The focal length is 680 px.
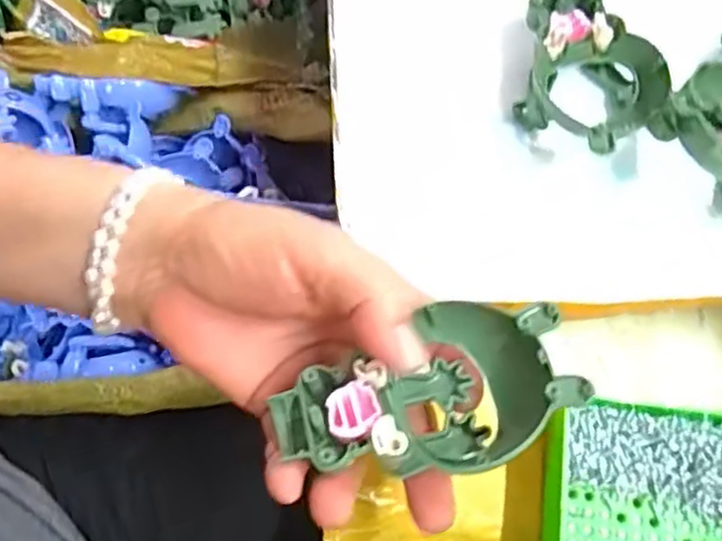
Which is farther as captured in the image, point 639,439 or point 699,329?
point 699,329

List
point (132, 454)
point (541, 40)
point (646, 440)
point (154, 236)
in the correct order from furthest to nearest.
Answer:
point (132, 454), point (541, 40), point (646, 440), point (154, 236)

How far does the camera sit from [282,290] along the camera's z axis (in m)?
0.228

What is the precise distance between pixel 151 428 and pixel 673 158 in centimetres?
30.7

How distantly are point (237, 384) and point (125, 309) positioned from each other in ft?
0.168

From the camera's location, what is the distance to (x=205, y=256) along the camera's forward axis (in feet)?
0.749

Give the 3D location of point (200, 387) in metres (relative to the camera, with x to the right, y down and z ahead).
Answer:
(-0.087, 0.064, 0.369)

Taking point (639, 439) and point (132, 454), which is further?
point (132, 454)

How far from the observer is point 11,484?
34.9cm

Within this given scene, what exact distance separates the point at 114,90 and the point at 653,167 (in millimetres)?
340

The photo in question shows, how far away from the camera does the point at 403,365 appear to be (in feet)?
0.697

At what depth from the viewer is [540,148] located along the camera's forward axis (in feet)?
1.083

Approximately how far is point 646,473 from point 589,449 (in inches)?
1.08

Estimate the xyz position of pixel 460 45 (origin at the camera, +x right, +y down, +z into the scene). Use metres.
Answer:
(0.054, -0.122, 0.366)

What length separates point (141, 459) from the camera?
36.7cm

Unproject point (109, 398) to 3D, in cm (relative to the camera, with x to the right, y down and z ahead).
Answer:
(-13.7, 7.0, 37.0)

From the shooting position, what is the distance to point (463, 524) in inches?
11.65

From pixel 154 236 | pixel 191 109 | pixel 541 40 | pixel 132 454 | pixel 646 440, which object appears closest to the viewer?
pixel 154 236

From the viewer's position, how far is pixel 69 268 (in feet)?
0.841

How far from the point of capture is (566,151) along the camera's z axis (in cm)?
33.1

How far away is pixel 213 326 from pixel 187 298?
14mm

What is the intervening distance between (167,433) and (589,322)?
0.231 m

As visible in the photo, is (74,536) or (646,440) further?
(74,536)
